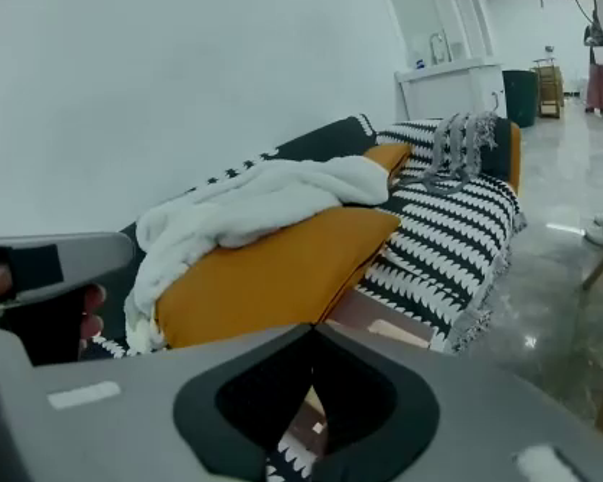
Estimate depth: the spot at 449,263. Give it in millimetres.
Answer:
Around 394 mm.
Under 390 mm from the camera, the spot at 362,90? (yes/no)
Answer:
No.
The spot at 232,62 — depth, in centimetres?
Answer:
61.0 cm, roughly.
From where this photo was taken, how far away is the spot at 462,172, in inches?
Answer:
23.9 in, roughly.
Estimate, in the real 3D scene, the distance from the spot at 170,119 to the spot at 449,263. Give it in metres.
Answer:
My estimate is 0.850 m.
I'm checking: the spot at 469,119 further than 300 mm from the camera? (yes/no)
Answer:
Yes.
